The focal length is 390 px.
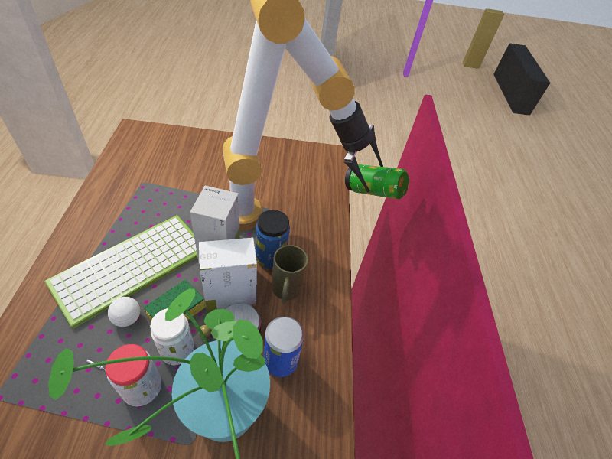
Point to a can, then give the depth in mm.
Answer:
(283, 346), 652 mm

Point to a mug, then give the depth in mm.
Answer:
[294, 280], 789 mm

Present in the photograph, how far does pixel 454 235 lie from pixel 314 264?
31.1cm

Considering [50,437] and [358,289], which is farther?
[358,289]

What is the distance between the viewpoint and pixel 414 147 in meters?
1.120

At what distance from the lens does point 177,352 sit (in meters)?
0.687

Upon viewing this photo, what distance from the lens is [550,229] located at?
228.8cm

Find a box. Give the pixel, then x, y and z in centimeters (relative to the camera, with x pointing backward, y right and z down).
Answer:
[228, 272], at (-71.3, -14.1, 7.8)

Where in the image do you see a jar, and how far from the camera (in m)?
[379, 181], 0.949 m

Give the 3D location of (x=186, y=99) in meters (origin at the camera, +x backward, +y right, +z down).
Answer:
(-2.723, -0.828, -0.902)

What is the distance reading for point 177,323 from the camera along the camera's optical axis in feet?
2.177

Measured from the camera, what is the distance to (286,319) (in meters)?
0.684

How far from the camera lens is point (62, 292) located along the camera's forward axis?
2.563 feet

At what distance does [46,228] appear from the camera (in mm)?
1910

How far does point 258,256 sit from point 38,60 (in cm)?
146.5

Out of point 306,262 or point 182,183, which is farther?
point 182,183

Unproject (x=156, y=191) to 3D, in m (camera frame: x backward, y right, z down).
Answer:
(-1.004, -0.382, -0.097)

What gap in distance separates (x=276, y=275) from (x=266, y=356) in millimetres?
164

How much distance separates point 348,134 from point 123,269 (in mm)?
556

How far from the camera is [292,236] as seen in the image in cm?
96.0
